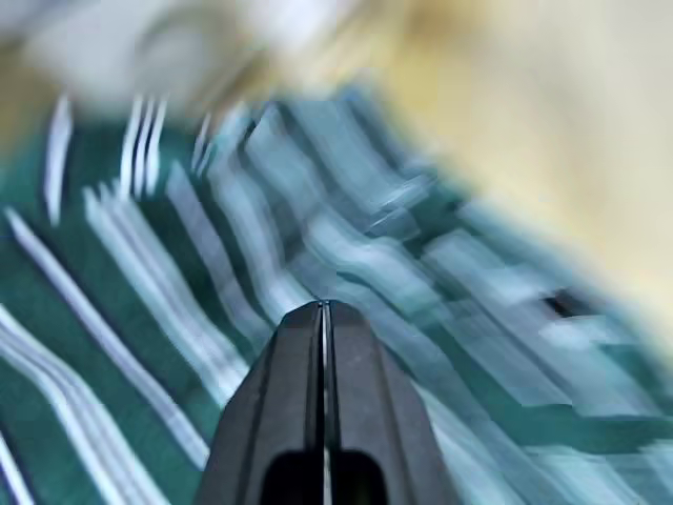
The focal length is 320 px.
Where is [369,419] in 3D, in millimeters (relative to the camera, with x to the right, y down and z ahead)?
(7, 27, 58)

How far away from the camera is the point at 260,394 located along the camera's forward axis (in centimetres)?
6.3

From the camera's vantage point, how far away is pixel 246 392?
6.6 cm

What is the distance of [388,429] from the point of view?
57 mm

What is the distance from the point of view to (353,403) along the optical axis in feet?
0.197

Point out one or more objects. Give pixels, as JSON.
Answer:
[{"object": "striped cloth", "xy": [127, 317]}]

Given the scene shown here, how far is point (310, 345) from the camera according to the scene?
72 millimetres

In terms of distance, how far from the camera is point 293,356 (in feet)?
0.230

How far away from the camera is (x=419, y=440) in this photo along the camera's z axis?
0.186ft

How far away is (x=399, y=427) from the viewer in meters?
0.058

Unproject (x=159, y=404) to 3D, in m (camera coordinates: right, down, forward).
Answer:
(-0.077, 0.060, 0.142)
